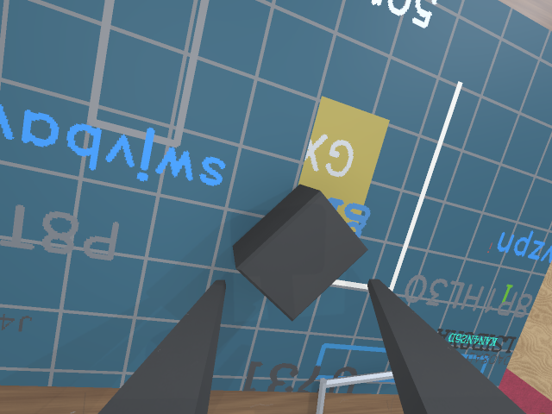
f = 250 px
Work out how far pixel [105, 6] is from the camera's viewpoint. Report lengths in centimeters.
Around 10.9 centimeters.

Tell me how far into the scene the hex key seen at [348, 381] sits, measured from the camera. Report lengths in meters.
That's 0.173 meters.

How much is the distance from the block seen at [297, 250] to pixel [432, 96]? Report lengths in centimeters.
Estimated: 12.7 centimeters.

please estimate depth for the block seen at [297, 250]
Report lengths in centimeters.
I'd estimate 11.4 centimeters.

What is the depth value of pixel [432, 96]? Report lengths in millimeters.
Pixel [432, 96] sits about 151 millimeters away.

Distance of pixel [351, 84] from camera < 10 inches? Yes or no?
yes

